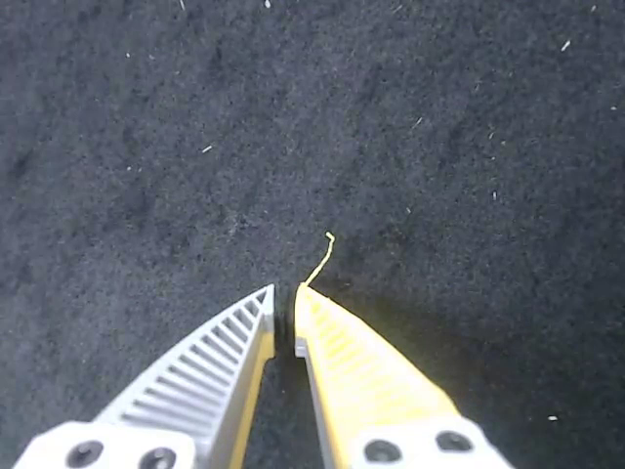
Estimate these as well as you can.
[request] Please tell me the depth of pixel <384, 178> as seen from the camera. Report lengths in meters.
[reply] 0.142 meters or so.
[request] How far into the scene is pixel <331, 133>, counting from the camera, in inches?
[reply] It's 5.7 inches away.
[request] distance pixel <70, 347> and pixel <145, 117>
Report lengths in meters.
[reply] That's roughly 0.081 meters.
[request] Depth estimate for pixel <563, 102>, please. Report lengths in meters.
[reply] Roughly 0.138 meters.
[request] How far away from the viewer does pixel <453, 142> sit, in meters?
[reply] About 0.141 meters from the camera.
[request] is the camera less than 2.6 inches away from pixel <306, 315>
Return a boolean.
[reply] False
